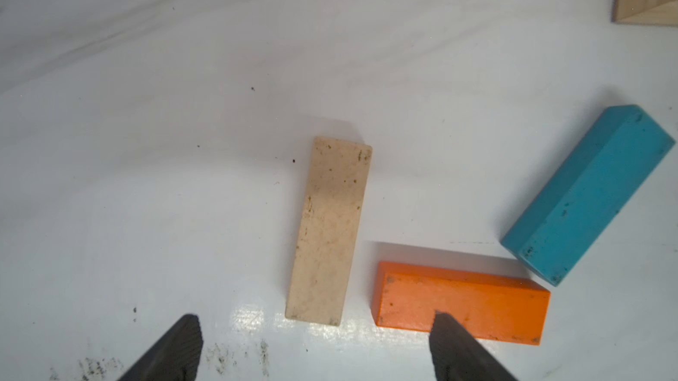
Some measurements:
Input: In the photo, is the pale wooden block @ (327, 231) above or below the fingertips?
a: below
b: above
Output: b
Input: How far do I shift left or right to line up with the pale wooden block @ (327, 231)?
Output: 0.5 centimeters to the right
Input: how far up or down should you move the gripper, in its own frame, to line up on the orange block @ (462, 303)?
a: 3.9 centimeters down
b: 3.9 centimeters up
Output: a
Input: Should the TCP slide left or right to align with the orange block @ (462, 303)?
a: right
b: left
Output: a
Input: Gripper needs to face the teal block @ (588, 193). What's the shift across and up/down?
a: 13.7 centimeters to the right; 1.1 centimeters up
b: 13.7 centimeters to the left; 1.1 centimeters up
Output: a
